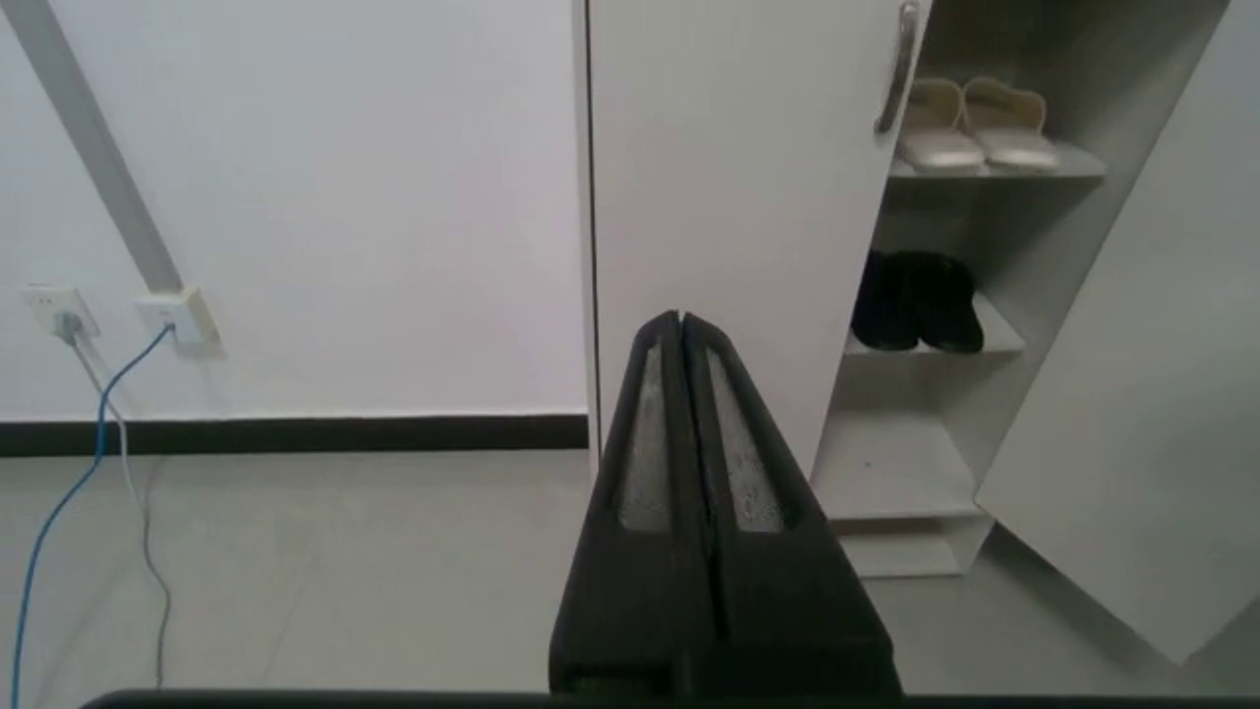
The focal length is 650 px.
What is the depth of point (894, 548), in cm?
84.7
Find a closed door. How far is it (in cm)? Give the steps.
Location: (739, 257)
Endpoints: (595, 239), (871, 239)
Apparent size = 871 - 595 = 276 px
Actual size: about 22.1 cm
Distance from the camera = focal length * actual size / apparent size = 650 * 22.1 / 276 = 52.0 cm
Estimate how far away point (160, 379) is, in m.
0.888
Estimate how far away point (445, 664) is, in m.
0.744
